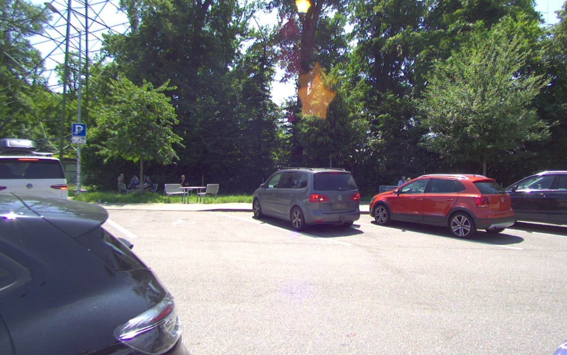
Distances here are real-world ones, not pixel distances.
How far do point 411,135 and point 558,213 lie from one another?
16041mm

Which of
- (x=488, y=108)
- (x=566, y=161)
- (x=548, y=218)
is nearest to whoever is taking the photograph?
(x=548, y=218)

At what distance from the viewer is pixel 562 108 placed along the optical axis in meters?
19.5

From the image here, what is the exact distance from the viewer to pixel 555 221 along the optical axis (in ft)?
29.8

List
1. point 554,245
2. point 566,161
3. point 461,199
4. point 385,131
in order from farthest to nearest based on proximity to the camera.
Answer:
point 385,131 > point 566,161 > point 461,199 > point 554,245

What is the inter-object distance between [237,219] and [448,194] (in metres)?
6.09

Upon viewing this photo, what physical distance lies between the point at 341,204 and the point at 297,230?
1.29m

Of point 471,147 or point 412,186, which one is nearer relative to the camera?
point 412,186

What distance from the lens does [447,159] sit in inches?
748

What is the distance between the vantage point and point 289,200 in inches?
377

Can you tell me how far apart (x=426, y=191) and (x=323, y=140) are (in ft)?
30.0

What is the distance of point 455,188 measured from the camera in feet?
27.7

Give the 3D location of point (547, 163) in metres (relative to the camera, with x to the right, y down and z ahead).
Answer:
(15.34, -0.80, 20.05)

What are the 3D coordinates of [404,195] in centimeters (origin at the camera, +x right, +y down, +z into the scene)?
(336, 48, 965)

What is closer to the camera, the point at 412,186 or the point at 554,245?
the point at 554,245

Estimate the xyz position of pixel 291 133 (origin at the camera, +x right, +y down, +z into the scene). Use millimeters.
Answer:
(577, -3244, 26879)

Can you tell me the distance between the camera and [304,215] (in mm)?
8942

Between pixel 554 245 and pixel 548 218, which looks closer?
pixel 554 245

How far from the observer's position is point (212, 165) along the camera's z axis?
1091 inches

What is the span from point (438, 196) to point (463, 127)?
10326 mm

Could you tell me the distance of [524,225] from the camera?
9945 millimetres

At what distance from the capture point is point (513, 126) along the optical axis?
15523 mm

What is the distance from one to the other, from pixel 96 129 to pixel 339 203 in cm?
2762
